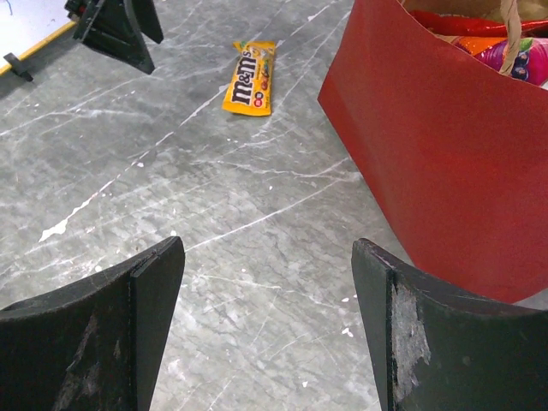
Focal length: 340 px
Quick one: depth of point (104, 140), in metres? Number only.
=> 0.464
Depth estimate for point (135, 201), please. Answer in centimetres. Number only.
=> 42.5
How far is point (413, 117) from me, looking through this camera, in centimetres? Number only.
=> 20.5
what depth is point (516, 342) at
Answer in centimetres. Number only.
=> 5.0
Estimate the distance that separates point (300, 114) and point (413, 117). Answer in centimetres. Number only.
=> 27.8
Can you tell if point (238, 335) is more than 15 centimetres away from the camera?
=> Yes
